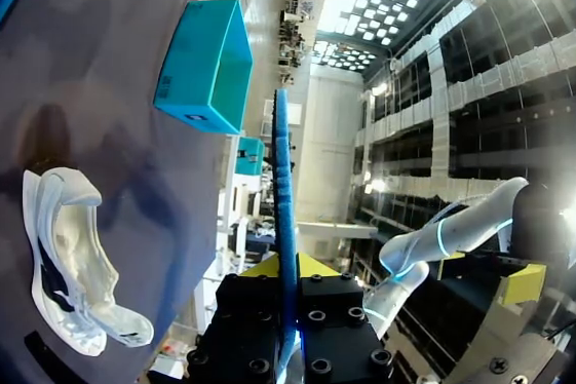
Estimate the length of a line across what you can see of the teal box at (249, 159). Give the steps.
Real size ≈ 28.8 cm
Opposite edges: (247, 175), (253, 137)
Apparent size = √((253 - 247)² + (175 - 137)²) = 38 px
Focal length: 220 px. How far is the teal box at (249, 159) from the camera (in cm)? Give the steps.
Distance from the camera = focal length × real size / apparent size = 220 × 28.8 / 38 = 166.7 cm
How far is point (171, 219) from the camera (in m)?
0.550
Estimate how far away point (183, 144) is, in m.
0.580
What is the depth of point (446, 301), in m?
3.100
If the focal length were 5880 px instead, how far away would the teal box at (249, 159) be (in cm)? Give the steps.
Distance from the camera = focal length × real size / apparent size = 5880 × 28.8 / 38 = 4456.4 cm
